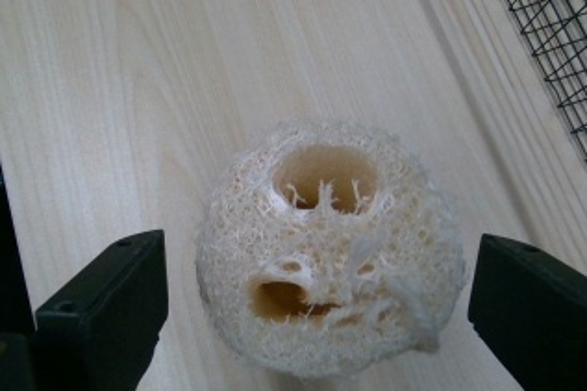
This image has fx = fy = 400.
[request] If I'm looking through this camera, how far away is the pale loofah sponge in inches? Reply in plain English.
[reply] Its depth is about 3.5 inches.
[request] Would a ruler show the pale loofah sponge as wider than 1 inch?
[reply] yes
